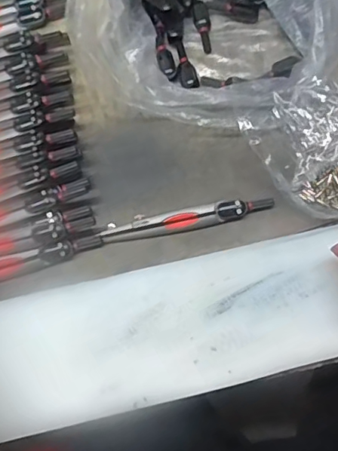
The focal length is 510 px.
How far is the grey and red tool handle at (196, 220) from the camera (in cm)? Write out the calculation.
Opposite edges: (99, 237), (274, 202)
Physical span ≈ 13.1 cm
Span in pixels = √((274 - 99)² + (237 - 202)²) = 178 px
Distance = focal length · physical span / span in pixels = 510 · 13.1 / 178 = 37.5 cm
